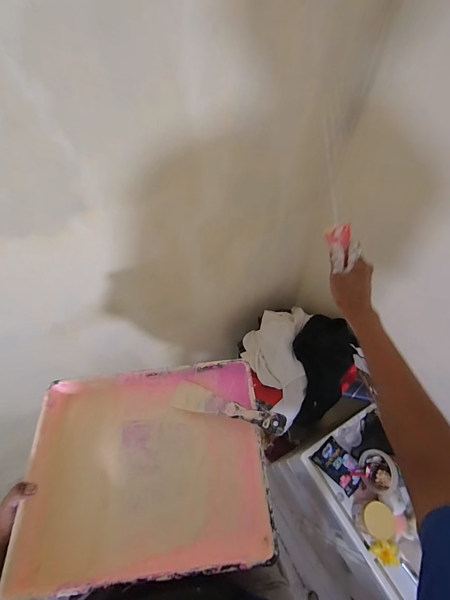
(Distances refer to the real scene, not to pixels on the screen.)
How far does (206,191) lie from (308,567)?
7.098 ft

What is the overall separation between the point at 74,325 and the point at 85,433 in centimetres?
47.6

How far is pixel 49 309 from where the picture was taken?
0.82m

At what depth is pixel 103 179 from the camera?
0.60 meters

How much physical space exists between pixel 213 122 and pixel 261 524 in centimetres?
69.4

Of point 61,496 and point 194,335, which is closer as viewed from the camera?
point 61,496

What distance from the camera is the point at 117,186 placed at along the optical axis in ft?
2.05

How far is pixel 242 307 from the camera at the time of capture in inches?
49.50

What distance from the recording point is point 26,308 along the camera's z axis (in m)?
0.78

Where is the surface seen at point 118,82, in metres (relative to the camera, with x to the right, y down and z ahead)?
(-0.180, -0.369, 0.488)

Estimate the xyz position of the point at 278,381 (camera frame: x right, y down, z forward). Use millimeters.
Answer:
(197, 299, 1055)

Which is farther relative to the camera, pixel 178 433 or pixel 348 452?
pixel 348 452

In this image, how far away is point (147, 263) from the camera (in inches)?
33.91

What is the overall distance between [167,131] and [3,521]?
69.0 cm

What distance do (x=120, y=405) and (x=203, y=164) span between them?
52.7 centimetres

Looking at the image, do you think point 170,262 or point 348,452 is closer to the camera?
point 170,262

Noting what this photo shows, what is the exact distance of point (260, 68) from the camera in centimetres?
52.8

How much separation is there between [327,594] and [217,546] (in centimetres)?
187.7

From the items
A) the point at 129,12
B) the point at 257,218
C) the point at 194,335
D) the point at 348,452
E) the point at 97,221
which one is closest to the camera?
the point at 129,12

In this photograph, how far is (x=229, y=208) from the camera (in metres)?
0.79

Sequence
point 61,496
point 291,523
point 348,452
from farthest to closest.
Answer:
1. point 291,523
2. point 348,452
3. point 61,496

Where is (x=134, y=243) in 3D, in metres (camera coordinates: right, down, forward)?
(-0.244, -0.152, 0.777)

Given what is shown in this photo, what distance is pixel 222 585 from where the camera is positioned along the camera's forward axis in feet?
1.22
